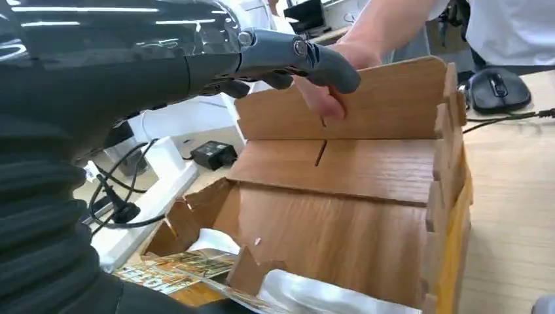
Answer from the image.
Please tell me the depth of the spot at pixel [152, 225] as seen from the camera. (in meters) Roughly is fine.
0.37 meters or so.
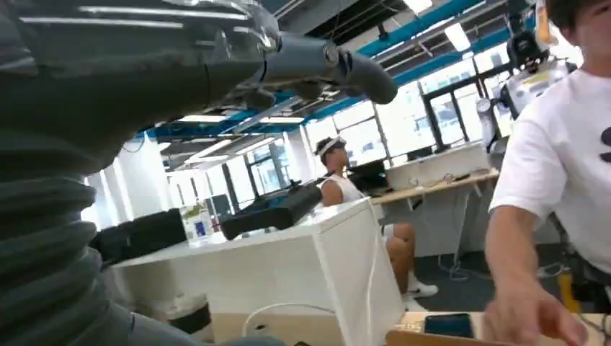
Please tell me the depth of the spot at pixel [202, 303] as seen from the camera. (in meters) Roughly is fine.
0.64 meters or so.
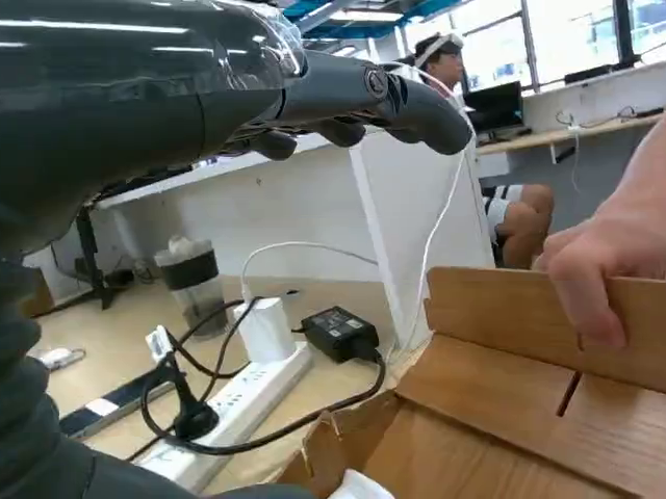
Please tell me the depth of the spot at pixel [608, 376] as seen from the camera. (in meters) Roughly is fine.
0.23 meters or so.
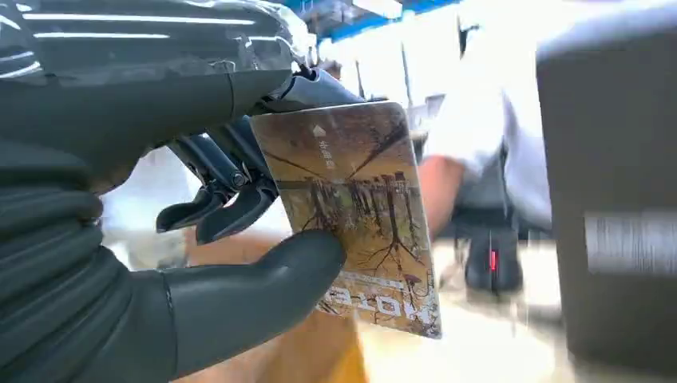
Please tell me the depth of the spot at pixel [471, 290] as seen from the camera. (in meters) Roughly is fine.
0.35 meters or so.
